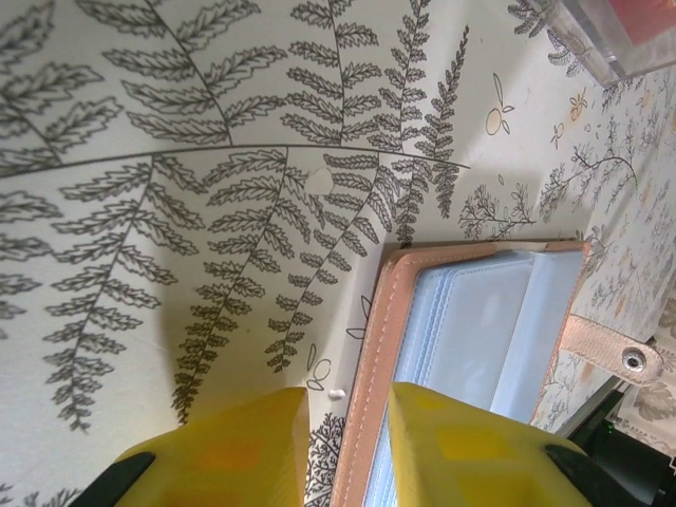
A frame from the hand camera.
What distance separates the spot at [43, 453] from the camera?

approximately 6.3 cm

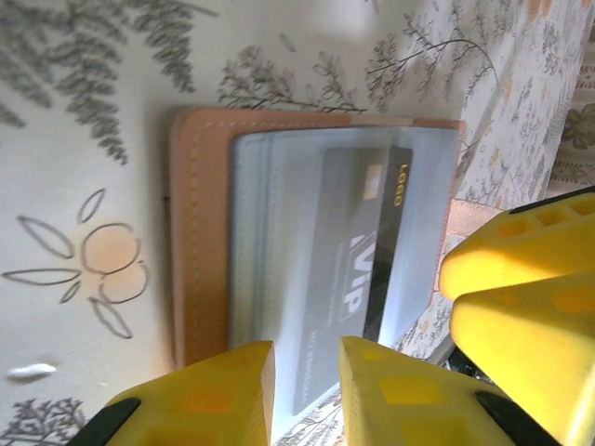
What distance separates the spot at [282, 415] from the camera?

approximately 11.5 cm

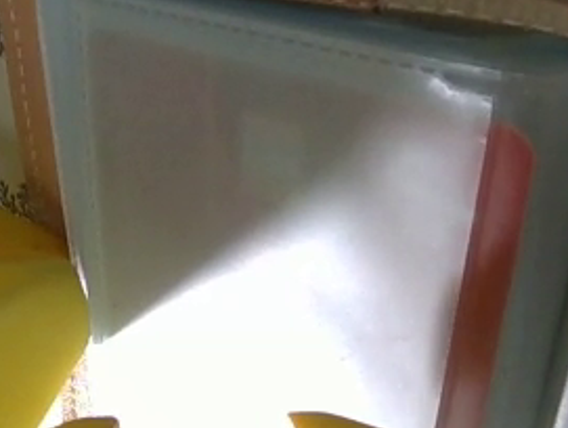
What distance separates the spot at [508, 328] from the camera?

approximately 8.7 cm

